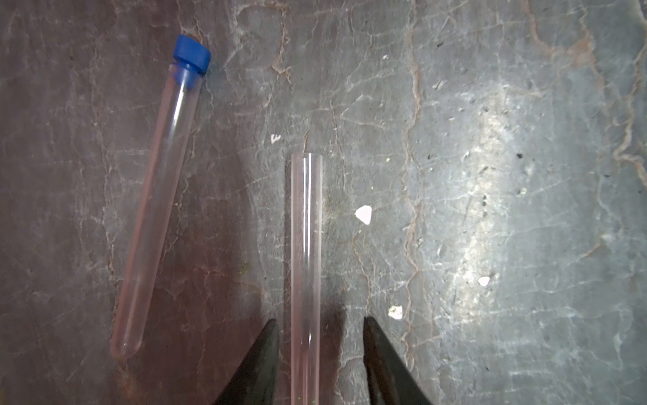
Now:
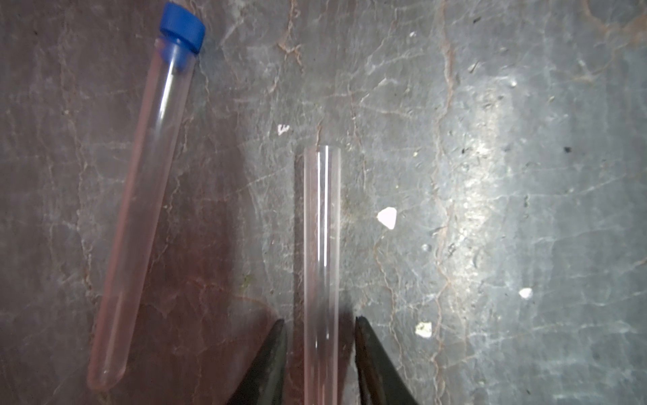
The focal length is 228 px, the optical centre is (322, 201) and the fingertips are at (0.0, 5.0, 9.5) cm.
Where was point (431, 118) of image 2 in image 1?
[401, 129]
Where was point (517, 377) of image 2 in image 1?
[477, 355]
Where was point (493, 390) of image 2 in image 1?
[456, 366]
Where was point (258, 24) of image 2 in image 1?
[255, 49]
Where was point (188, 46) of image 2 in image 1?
[196, 69]
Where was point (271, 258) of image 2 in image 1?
[265, 248]
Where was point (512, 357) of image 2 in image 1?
[472, 337]
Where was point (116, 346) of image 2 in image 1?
[134, 323]
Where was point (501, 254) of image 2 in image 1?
[463, 247]
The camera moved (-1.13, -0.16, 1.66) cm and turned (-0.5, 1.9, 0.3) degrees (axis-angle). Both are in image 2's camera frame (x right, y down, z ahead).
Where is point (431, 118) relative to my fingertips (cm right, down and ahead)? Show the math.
Same point in image 1: (401, 129)
Lens distortion: small
With the camera's turn undone = (401, 129) rotated by (0.5, -1.9, -0.3) degrees = (392, 127)
Shift in x = 392 − 431 = -39 px
Pixels from centre = 392 − 322 = 70 px
Depth = (focal length × move right − pixels from centre × move ahead) / shift = (228 × (-1.13) − 70 × 1.66) / (-39) = (-257.64 − 116.2) / (-39) = -373.84 / (-39) = 9.6 cm
Right of the camera ≈ 4.6 cm
Down from the camera ≈ -3.3 cm
Offset = (right, down, depth) − fingertips = (4.6, -3.3, 9.6) − (0.0, 5.0, 9.5) = (4.6, -8.3, 0.1) cm
Between the fingers? no
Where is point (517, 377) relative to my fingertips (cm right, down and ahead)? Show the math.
Same point in image 1: (477, 355)
Lens distortion: small
With the camera's turn undone = (477, 355) rotated by (0.5, -1.9, -0.3) degrees = (466, 348)
Shift in x = 466 − 517 = -51 px
Pixels from centre = 466 − 322 = 144 px
Depth = (focal length × move right − pixels from centre × move ahead) / shift = (228 × (-1.13) − 144 × 1.66) / (-51) = (-257.64 − 239.04) / (-51) = -496.68 / (-51) = 9.7 cm
Right of the camera ≈ 8.4 cm
Down from the camera ≈ 7.1 cm
Offset = (right, down, depth) − fingertips = (8.4, 7.1, 9.7) − (0.0, 5.0, 9.5) = (8.4, 2.1, 0.2) cm
Between the fingers? no
